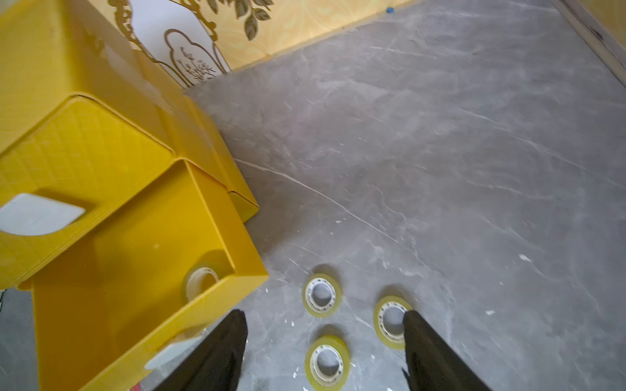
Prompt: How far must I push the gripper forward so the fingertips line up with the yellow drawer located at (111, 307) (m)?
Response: 0.104 m

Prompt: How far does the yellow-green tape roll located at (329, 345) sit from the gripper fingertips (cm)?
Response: 17.8 cm

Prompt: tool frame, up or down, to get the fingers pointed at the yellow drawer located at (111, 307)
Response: down

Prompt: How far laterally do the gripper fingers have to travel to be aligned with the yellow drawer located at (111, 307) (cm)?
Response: left 23.4 cm

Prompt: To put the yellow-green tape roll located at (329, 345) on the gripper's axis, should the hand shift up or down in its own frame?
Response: down

